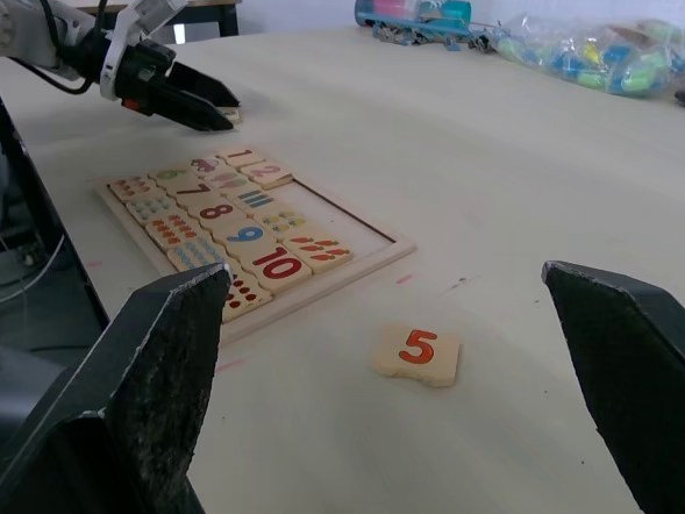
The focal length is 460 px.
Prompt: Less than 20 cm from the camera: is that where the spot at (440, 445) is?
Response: Yes.

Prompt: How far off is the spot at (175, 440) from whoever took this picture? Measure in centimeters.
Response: Looks like 7.1 cm.

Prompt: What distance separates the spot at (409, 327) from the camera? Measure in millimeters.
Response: I'd say 215 mm.

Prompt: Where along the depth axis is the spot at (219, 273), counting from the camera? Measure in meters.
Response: Roughly 0.097 m.

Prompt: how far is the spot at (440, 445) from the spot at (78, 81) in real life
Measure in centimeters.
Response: 59.5 cm or so.

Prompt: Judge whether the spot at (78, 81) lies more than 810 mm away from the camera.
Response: No.

